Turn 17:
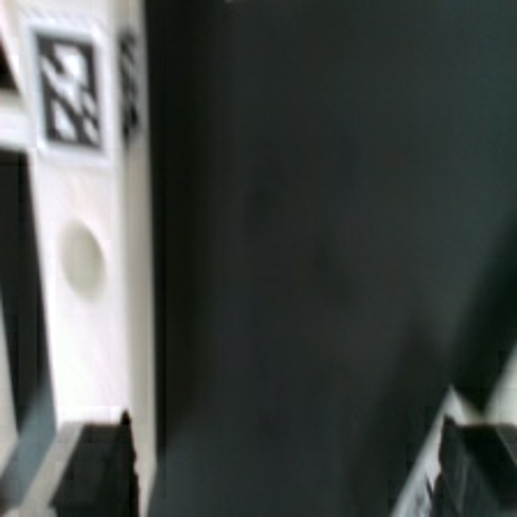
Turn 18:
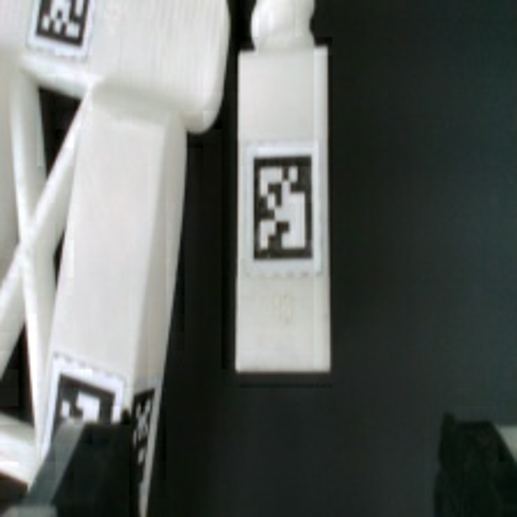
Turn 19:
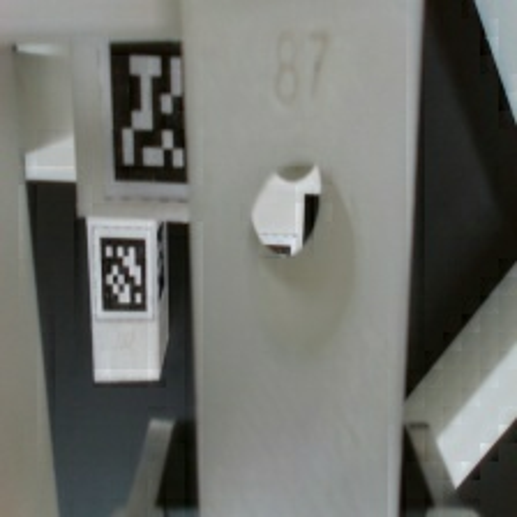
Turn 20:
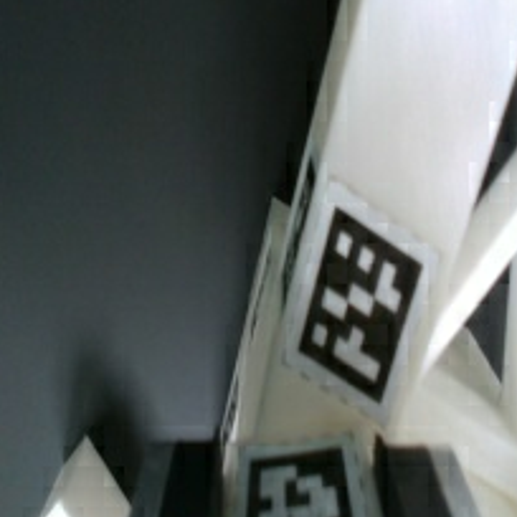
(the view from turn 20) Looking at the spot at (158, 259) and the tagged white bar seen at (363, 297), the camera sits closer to the tagged white bar seen at (363, 297).
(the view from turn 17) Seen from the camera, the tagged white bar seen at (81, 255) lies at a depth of 12.7 cm.
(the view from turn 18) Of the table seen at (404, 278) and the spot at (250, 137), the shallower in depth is the spot at (250, 137).
